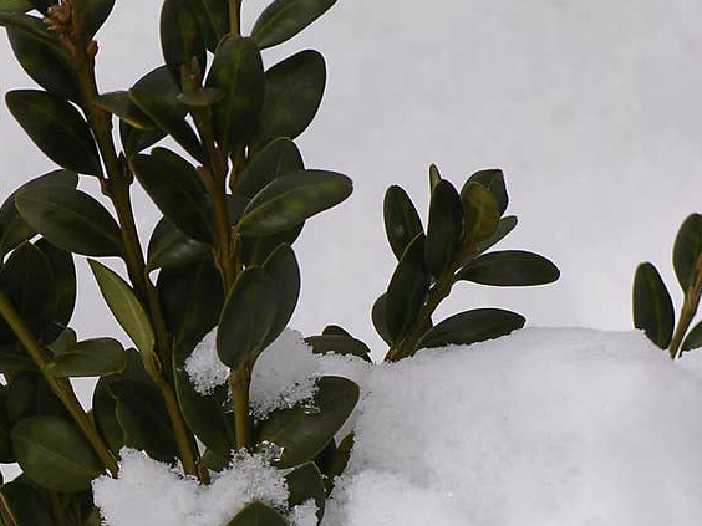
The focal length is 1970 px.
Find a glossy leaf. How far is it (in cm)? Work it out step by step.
Position in the image: (293, 202)
Edge pixels: (237, 226), (347, 178)
Apparent span = sqrt((347 - 237)^2 + (226 - 178)^2) = 120 px
Real span: about 1.8 cm
Distance from the camera = focal length * real span / apparent span = 1970 * 1.8 / 120 = 29.6 cm
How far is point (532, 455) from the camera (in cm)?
30.1
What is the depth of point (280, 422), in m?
0.304
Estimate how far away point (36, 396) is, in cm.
32.8
